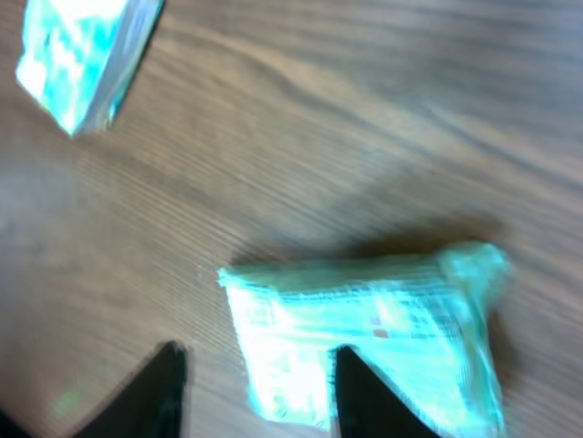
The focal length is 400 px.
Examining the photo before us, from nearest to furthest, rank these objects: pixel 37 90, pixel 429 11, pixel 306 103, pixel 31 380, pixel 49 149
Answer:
pixel 429 11
pixel 306 103
pixel 37 90
pixel 49 149
pixel 31 380

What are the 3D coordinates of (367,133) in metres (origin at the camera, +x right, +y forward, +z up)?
(0.029, 0.160, 0.033)

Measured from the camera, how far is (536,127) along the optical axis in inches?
5.42

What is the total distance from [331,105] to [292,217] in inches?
2.03

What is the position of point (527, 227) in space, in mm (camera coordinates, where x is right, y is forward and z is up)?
(84, 147, -3)

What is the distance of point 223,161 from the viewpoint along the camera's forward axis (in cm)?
18.9

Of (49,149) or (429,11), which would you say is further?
(49,149)

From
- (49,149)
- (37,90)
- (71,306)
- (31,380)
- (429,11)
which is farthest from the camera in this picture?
(31,380)

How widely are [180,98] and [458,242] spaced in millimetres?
137

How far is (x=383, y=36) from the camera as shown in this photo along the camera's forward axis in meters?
0.148

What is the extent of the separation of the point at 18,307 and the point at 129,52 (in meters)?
0.231

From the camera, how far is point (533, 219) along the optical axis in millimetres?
146

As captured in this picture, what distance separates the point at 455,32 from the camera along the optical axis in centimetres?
13.9

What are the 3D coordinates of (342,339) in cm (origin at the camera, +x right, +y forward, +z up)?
(2.0, 16.0, -4.7)

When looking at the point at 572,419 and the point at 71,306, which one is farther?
the point at 71,306

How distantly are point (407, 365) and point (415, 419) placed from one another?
94 millimetres

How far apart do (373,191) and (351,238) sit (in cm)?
2.3

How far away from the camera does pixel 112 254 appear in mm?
237

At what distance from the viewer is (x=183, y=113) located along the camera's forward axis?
190 millimetres

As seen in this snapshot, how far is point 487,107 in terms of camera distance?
141 millimetres

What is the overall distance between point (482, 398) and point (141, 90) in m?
0.198

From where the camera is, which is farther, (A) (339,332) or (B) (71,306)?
(B) (71,306)

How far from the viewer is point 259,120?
17.6 cm
